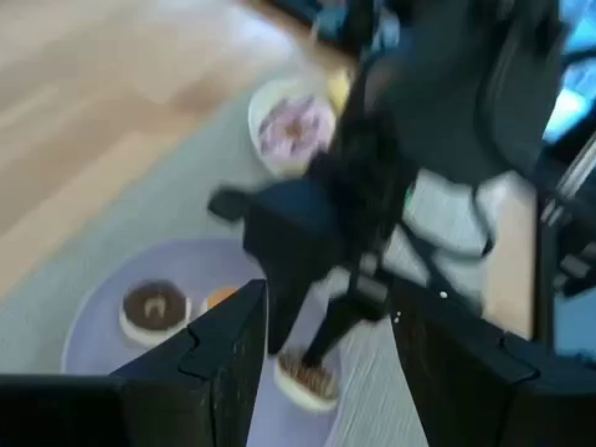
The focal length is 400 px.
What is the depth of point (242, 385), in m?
0.07
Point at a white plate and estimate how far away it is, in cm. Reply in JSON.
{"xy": [294, 87], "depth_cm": 50.9}
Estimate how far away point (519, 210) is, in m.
0.54
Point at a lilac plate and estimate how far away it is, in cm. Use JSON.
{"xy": [206, 265], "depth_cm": 33.4}
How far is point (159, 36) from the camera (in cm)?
51.8
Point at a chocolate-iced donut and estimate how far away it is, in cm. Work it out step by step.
Pixel: (157, 308)
Opposite edges: (125, 331), (181, 293)
Size in pixels = sqrt((181 - 125)^2 + (331 - 293)^2) = 68 px
True size: about 4.7 cm
Distance = focal length * true size / size in pixels = 400 * 4.7 / 68 = 27.6 cm
